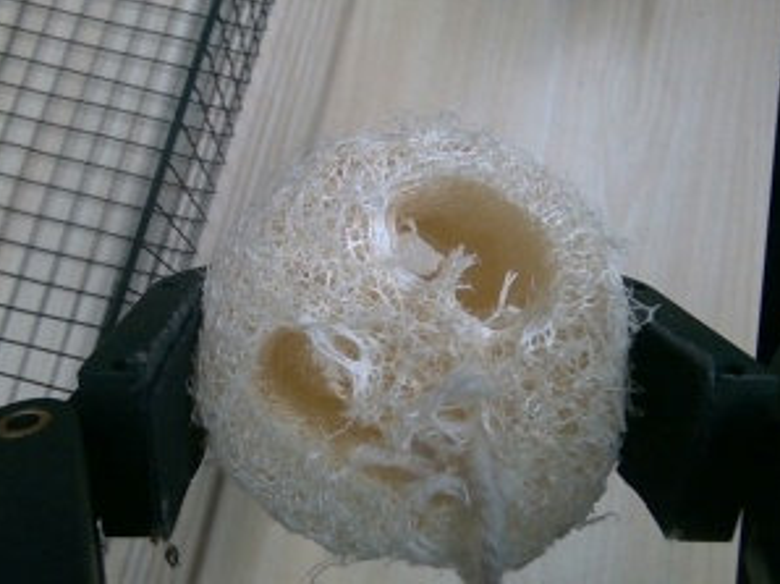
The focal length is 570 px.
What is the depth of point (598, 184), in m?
0.254
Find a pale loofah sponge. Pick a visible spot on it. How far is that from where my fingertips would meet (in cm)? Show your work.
Where the fingertips would meet: at (394, 307), depth ~ 11.4 cm
Pale loofah sponge: at (417, 336), depth ~ 7.3 cm
Forward = object depth - fingertip depth = 7.3 - 11.4 = -4.1 cm
Right of the fingertips ~ 0.0 cm
Down from the fingertips ~ 0.1 cm
Total distance = sqrt(forward**2 + right**2 + down**2) = sqrt((-4.1)**2 + 0.0**2 + 0.1**2) = 4.1 cm
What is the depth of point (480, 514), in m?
0.069
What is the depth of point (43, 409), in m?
0.067
